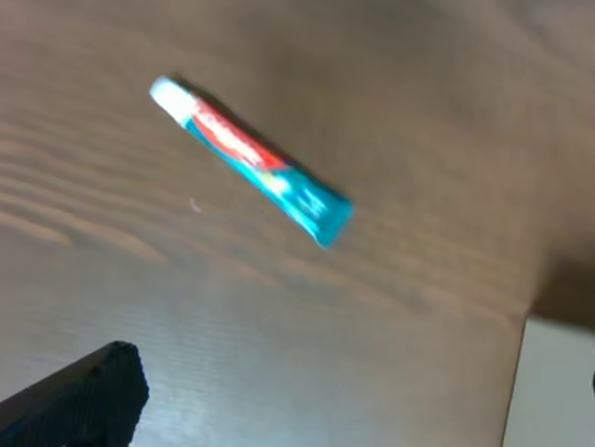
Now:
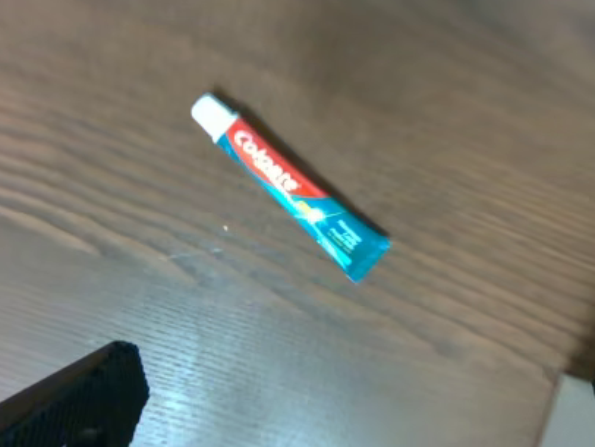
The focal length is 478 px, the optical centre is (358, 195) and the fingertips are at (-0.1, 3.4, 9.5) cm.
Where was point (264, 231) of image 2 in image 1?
[232, 206]
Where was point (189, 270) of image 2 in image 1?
[161, 250]
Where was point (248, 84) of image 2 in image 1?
[205, 71]
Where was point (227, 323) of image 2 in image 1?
[202, 298]
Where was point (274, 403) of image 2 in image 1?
[256, 373]
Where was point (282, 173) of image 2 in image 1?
[245, 148]
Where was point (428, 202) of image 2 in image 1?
[382, 168]
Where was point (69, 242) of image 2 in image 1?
[39, 233]
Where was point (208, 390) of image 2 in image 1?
[189, 368]
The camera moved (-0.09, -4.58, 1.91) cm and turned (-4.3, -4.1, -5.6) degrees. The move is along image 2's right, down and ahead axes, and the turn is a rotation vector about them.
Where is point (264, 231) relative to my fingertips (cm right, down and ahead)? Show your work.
Same point in image 1: (232, 206)
Lens distortion: small
With the camera's turn undone = (232, 206) rotated by (4.3, 4.1, 5.6) degrees = (269, 160)
Shift in y = 160 - 231 = -71 px
Pixels from centre = 160 - 195 = -35 px
Depth = (focal length * move down - pixels from centre * move ahead) / shift = (478 * (-4.58) - (-35) * 1.91) / (-71) = (-2189.24 - (-66.85)) / (-71) = -2122.39 / (-71) = 29.9 cm
Right of the camera = (x - centre x) * depth / focal length = (264 - 358) * 29.9 / 478 = -5.9 cm
Down from the camera = (y - centre y) * depth / focal length = (231 - 195) * 29.9 / 478 = 2.3 cm
Offset = (right, down, depth) - fingertips = (-5.9, 2.3, 29.9) - (-0.1, 3.4, 9.5) = (-5.8, -1.1, 20.4) cm
Between the fingers? no
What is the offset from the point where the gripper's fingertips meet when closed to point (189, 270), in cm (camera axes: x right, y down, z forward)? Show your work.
Same point in image 1: (161, 250)
Lens distortion: small
With the camera's turn undone = (161, 250) rotated by (4.3, 4.1, 5.6) degrees = (198, 196)
Shift in y = 196 - 270 = -74 px
Pixels from centre = 196 - 195 = 1 px
Depth = (focal length * move down - pixels from centre * move ahead) / shift = (478 * (-4.58) - 1 * 1.91) / (-74) = (-2189.24 - 1.91) / (-74) = -2191.15 / (-74) = 29.6 cm
Right of the camera = (x - centre x) * depth / focal length = (189 - 358) * 29.6 / 478 = -10.5 cm
Down from the camera = (y - centre y) * depth / focal length = (270 - 195) * 29.6 / 478 = 4.6 cm
Offset = (right, down, depth) - fingertips = (-10.5, 4.6, 29.6) - (-0.1, 3.4, 9.5) = (-10.4, 1.2, 20.1) cm
Between the fingers? no
